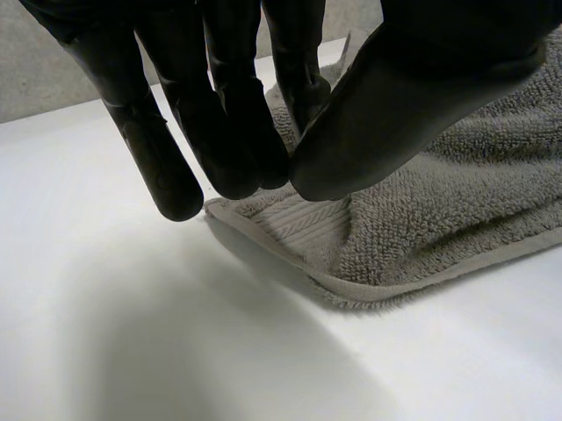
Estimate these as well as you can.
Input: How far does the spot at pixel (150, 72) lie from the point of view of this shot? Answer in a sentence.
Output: The spot at pixel (150, 72) sits about 26.3 inches away.
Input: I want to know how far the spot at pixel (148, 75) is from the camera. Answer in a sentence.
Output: It's roughly 26.4 inches from the lens.
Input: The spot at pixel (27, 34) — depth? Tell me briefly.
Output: Looks like 21.3 inches.
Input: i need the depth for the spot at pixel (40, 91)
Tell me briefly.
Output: About 22.7 inches from the camera.
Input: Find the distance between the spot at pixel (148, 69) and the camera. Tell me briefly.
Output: About 26.2 inches.
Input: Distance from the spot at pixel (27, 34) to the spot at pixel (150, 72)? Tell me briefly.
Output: Best guess: 7.6 inches.
